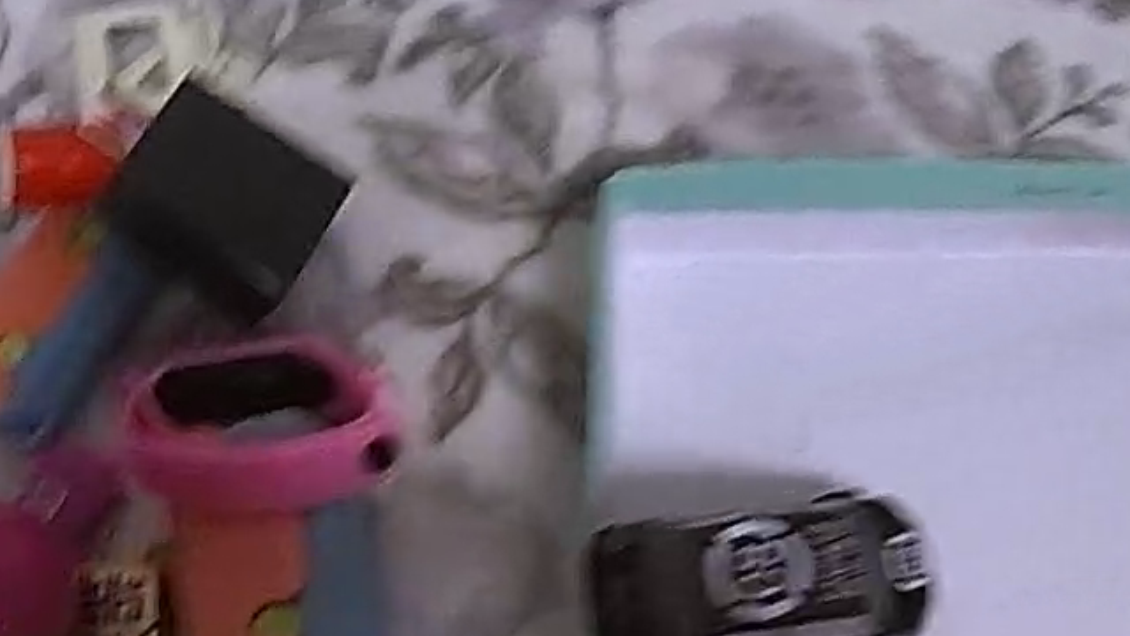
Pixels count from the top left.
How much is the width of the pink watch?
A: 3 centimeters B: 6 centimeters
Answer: B: 6 centimeters
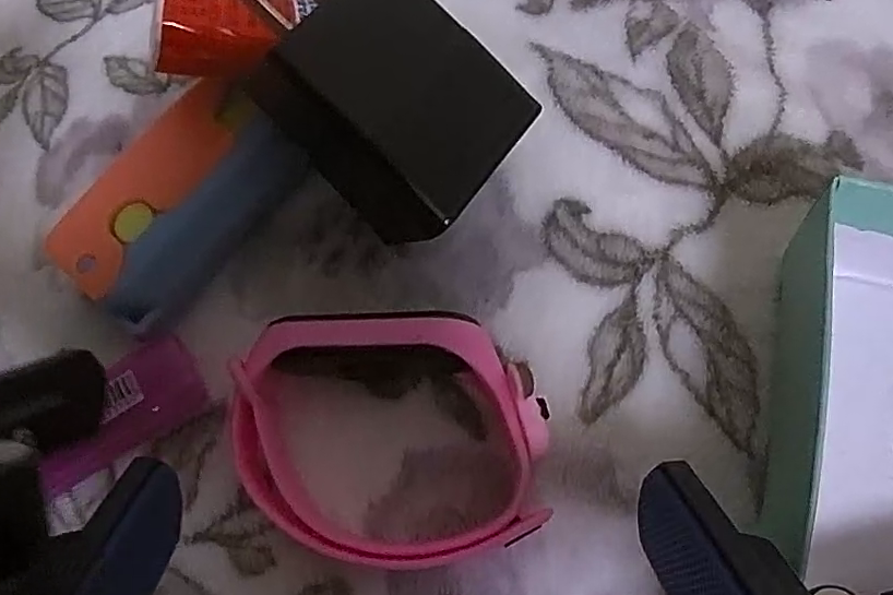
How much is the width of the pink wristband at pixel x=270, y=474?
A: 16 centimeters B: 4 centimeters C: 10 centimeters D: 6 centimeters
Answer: D: 6 centimeters
